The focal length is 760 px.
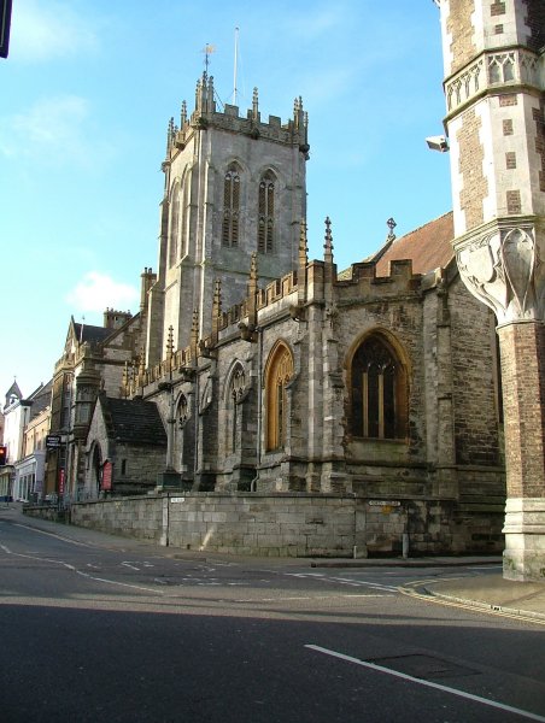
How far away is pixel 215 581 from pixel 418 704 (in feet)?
30.8

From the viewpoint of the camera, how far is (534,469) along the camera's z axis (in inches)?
543

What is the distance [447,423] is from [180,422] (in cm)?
1808

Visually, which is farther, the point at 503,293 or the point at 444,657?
the point at 503,293

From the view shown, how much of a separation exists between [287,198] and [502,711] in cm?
5242

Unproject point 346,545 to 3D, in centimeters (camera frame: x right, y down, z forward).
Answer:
(222, 551, 2270)

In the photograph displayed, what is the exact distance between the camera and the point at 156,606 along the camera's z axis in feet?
32.9

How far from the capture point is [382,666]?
21.9 ft

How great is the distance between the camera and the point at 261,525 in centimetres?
2256

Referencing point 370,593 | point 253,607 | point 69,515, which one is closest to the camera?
point 253,607

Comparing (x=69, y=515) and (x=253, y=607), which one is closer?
(x=253, y=607)

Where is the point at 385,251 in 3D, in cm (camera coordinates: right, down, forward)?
(568, -556, 3819)

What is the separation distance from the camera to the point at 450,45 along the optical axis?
1647 cm

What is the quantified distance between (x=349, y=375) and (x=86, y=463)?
2466 cm

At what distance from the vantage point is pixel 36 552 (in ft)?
67.4

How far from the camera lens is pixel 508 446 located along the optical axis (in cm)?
1427

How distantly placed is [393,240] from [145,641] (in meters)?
33.6

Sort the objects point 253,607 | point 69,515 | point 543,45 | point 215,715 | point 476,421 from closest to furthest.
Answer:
1. point 215,715
2. point 253,607
3. point 543,45
4. point 476,421
5. point 69,515

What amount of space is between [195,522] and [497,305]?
43.1 ft

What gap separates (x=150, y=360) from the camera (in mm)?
53281

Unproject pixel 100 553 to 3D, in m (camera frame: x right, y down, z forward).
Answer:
(-4.84, 5.41, 21.34)

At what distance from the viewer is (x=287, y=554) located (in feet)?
73.0
